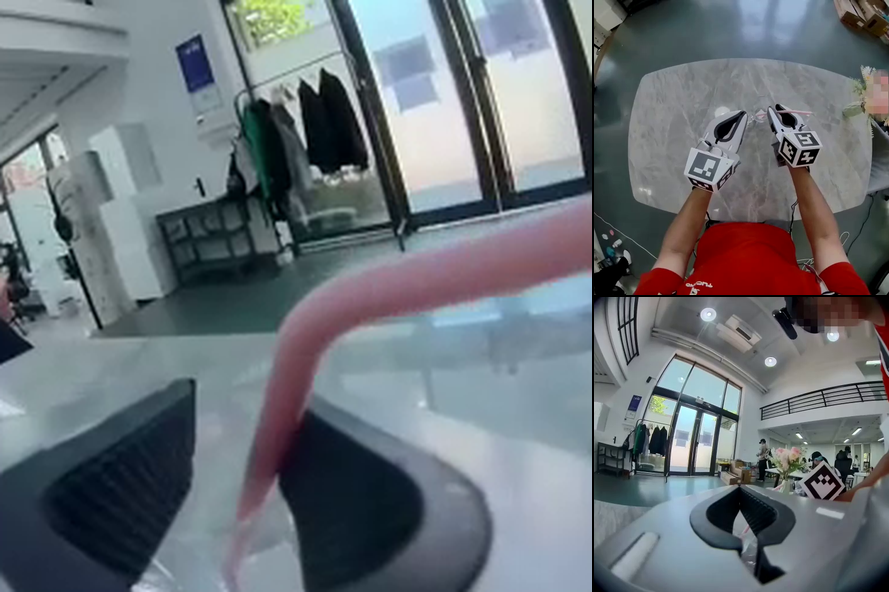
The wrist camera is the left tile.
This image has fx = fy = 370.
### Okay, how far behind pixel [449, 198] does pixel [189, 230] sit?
About 0.44 meters.

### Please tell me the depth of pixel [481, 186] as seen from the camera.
About 2.71 meters.

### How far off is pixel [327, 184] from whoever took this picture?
About 3.07 meters.

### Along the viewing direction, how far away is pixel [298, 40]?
About 2.52 meters.

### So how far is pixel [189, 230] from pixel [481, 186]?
About 2.54 meters.

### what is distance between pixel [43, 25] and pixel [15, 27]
About 0.26 meters.

